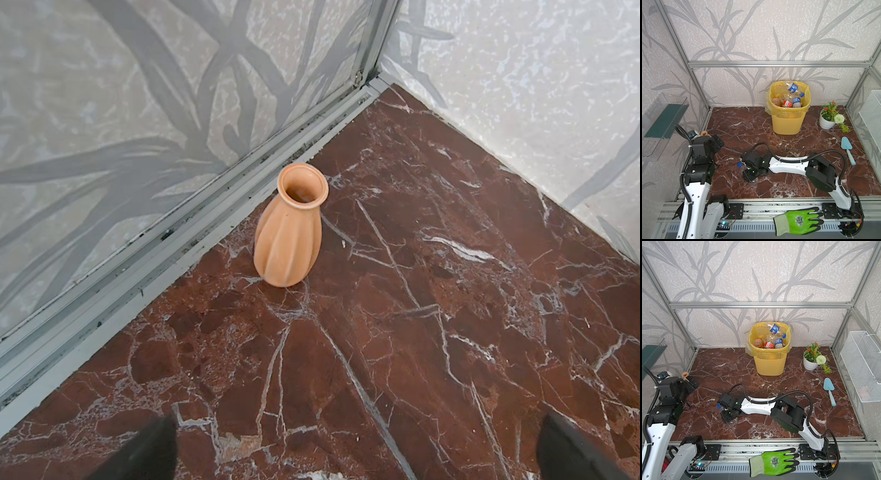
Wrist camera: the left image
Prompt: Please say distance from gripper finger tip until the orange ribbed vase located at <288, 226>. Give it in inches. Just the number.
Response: 8.0

